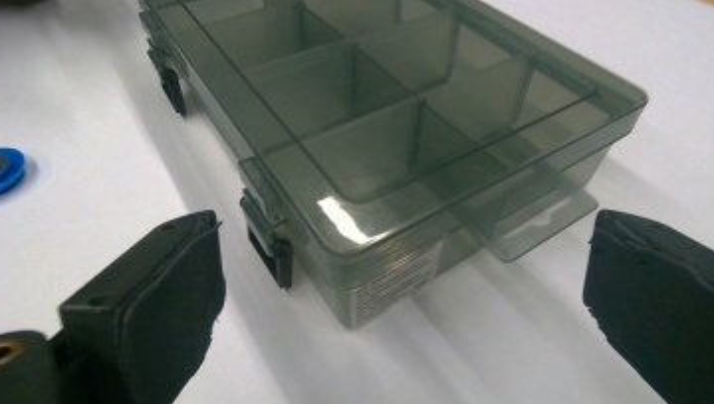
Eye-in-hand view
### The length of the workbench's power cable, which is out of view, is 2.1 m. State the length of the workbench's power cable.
The workbench's power cable is 2.1 m long.

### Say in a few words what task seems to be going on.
Approaching a plastic case with a gripper

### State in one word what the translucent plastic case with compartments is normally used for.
Storage

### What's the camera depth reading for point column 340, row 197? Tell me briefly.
Estimated at 0.12 meters.

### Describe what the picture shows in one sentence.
A translucent grey plastic case with divided compartments sits on a white surface between two dark gripper fingers, with part of a round blue object at the left edge.

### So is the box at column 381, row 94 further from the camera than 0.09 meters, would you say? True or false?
True.

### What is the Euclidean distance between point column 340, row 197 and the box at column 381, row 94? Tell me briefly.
Around 0.08 meters, point to point.

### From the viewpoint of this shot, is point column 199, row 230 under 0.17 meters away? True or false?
True.

